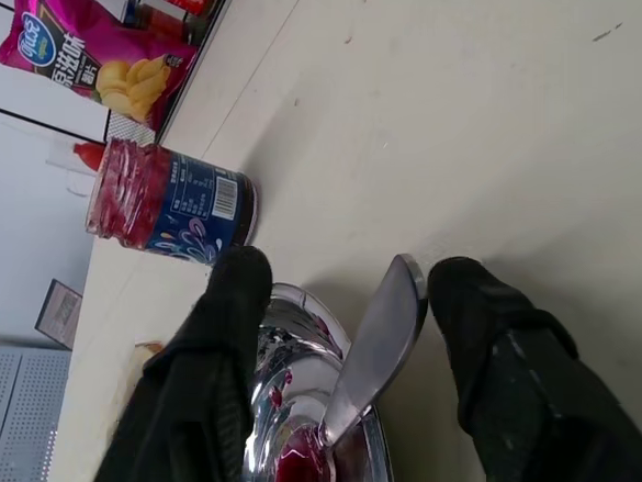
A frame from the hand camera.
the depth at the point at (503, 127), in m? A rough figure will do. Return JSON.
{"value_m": 0.12}
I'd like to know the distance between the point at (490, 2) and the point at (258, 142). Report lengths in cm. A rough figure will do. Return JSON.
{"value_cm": 16}
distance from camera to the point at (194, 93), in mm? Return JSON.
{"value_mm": 453}
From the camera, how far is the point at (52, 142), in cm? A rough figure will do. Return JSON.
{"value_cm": 64}
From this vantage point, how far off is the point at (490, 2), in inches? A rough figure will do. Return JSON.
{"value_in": 5}
